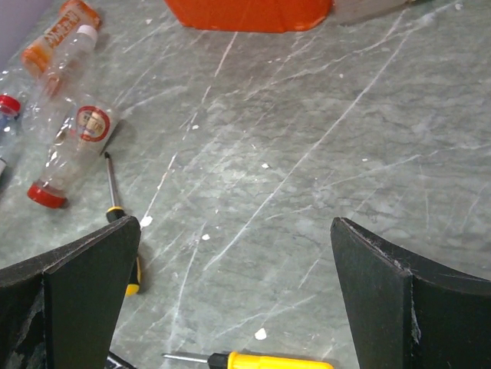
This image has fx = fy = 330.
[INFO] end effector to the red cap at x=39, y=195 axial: 0.161 m
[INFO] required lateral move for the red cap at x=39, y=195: left
